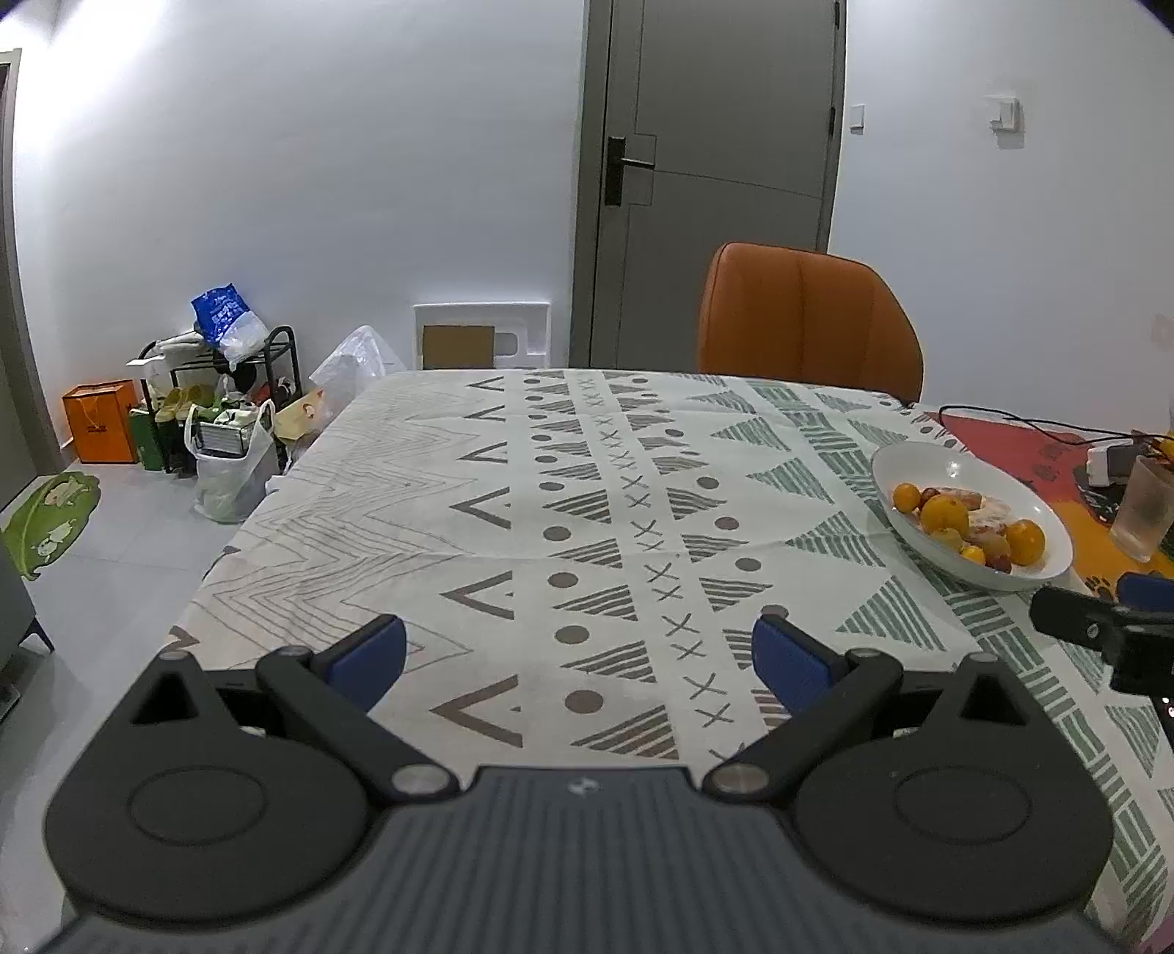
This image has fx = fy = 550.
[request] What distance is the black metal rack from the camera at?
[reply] It's 1669 millimetres away.
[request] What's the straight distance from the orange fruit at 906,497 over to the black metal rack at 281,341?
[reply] approx 1916 millimetres
